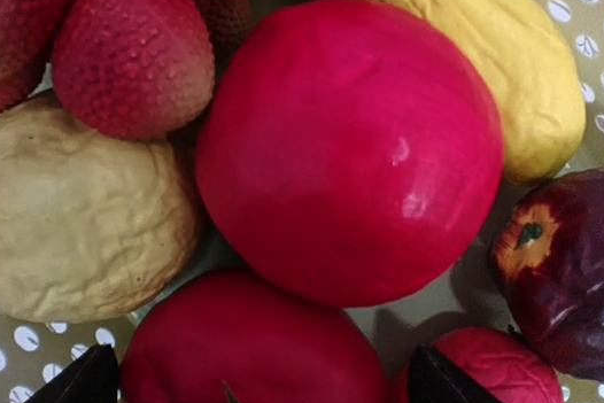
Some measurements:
[INFO] wrist frame vert delta from the gripper axis to the food at pixel column 300, row 366 (m; positive means up): 0.011
[INFO] the food at pixel column 300, row 366 left-right offset from the gripper axis (m; count right as positive): 0.009
[INFO] camera depth of the food at pixel column 300, row 366 (m): 0.082
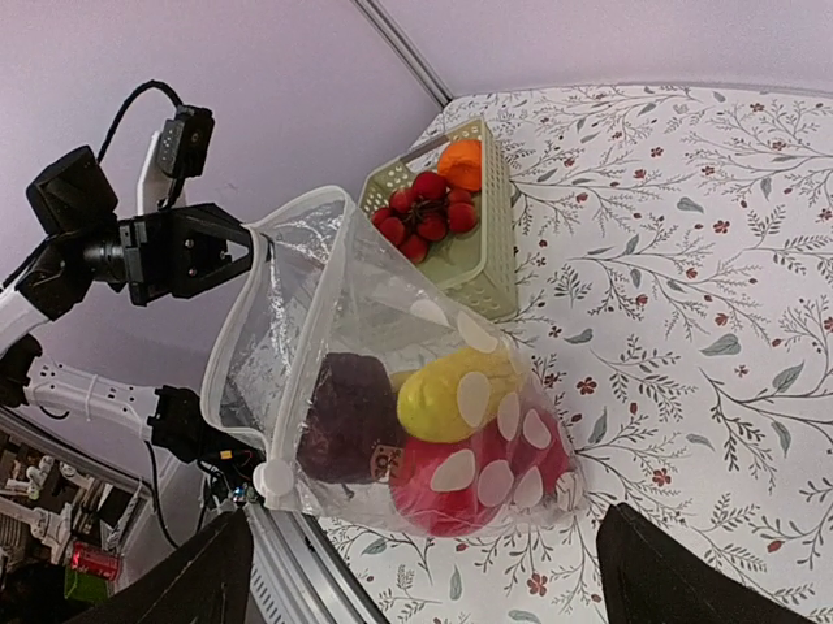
[INFO] the pale green perforated basket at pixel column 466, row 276 left-right offset from the gripper axis (m; count right as positive): 0.043
[INFO] camera depth of the pale green perforated basket (m): 0.394
